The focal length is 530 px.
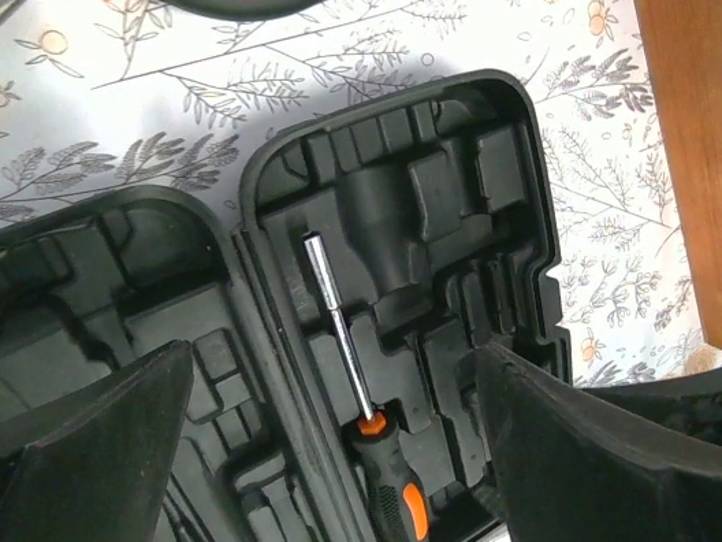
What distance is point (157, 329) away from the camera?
200 millimetres

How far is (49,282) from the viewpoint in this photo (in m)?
0.20

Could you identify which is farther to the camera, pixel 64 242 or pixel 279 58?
pixel 279 58

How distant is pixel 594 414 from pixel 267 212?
15.1 centimetres

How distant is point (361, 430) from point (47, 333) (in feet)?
0.47

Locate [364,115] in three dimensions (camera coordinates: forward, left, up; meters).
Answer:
(0.213, -0.001, 0.061)

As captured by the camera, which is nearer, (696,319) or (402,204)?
(402,204)

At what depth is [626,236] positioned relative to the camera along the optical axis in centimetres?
34.8

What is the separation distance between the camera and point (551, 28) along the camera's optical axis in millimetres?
280

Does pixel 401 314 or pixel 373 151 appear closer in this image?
pixel 373 151

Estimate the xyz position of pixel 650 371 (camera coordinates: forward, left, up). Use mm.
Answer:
(399, -216, -75)

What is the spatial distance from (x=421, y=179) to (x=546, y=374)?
0.14 m

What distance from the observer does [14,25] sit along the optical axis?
179mm

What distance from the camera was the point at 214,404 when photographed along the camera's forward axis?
0.22 m

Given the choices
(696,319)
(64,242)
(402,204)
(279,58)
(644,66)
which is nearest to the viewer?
(64,242)

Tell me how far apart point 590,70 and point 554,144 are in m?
0.04

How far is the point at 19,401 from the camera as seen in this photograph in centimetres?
18.5

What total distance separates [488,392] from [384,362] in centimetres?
12.1

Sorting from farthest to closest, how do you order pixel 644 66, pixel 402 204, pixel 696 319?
pixel 696 319, pixel 644 66, pixel 402 204

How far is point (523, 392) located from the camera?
109 mm

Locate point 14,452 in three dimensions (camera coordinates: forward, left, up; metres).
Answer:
(0.071, 0.048, -0.025)

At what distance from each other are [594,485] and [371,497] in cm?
21.0

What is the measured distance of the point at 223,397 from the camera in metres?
0.22
